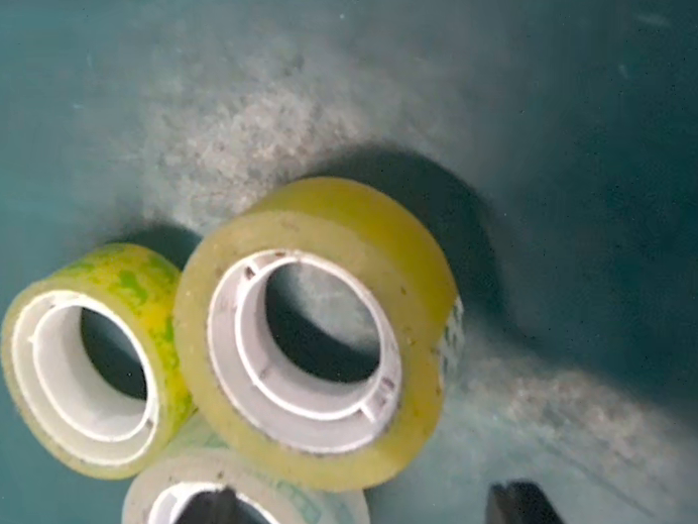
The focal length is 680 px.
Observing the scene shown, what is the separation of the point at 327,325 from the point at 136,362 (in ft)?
0.152

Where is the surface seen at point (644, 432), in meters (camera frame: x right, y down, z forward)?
(0.050, 0.026, 0.121)

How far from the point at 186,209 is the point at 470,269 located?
0.189ft

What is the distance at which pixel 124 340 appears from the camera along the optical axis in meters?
0.151

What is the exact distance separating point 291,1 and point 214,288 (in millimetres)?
49

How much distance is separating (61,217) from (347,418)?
0.249 ft

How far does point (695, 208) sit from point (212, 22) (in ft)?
0.286

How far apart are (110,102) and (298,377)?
6.3 cm

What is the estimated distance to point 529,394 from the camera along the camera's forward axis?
0.125 meters

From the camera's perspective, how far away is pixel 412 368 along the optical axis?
111 mm

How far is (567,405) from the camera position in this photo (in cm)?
12.4

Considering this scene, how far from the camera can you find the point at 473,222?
0.118m

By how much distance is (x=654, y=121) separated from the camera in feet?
0.338

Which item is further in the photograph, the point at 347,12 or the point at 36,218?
the point at 36,218

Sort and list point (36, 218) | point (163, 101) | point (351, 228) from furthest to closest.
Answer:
1. point (36, 218)
2. point (163, 101)
3. point (351, 228)

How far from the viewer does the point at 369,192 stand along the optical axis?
0.393 feet

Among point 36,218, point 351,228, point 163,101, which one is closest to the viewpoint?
point 351,228

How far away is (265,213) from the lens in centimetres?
11.2

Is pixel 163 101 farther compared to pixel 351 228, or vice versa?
pixel 163 101

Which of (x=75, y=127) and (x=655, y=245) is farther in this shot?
(x=75, y=127)

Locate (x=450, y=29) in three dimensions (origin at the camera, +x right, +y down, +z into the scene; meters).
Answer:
(0.017, -0.036, 0.108)

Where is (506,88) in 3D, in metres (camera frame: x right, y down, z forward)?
(0.026, -0.027, 0.109)

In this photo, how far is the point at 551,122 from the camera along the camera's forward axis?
4.26 inches
